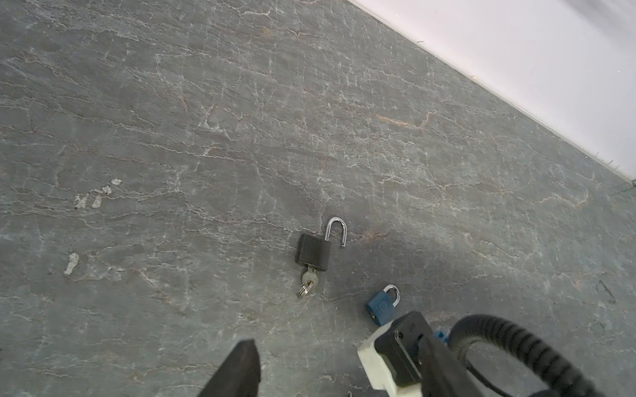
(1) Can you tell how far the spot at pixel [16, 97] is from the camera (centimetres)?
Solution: Approximately 27.7 cm.
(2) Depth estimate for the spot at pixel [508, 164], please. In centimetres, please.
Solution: Roughly 52.2 cm.
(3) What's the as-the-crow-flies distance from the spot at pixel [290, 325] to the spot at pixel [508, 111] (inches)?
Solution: Straight line: 21.9 in.
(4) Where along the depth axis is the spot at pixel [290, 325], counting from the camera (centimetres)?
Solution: It's about 30.0 cm away.
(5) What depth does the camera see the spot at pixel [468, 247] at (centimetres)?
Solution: It's about 42.1 cm away.
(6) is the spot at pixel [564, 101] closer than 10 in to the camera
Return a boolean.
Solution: False
